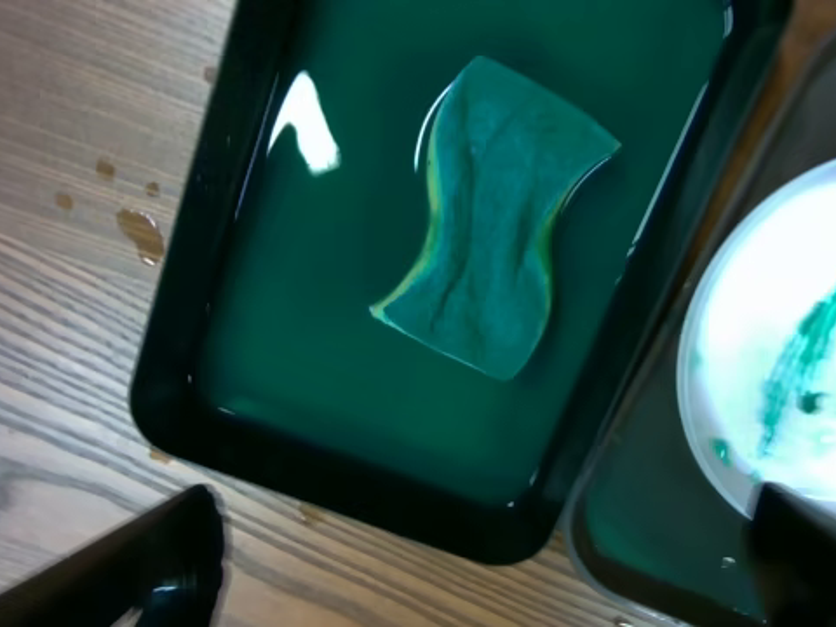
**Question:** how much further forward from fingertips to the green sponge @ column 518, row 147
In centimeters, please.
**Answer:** That'd be 15.2 centimeters.

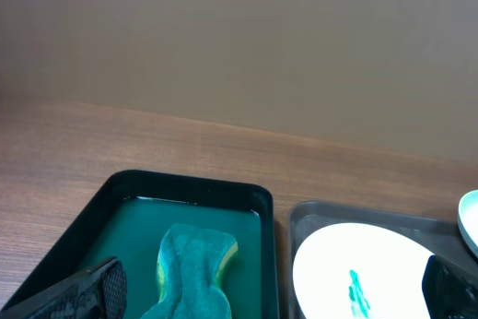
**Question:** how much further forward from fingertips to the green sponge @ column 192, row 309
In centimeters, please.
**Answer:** That'd be 8.4 centimeters.

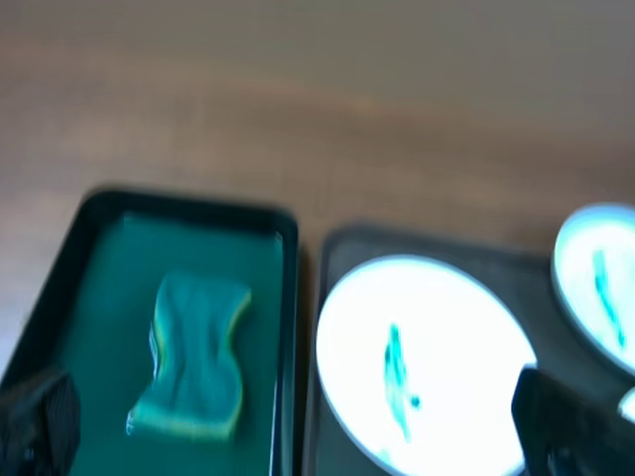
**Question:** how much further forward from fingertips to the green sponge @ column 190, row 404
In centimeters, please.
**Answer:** That'd be 13.7 centimeters.

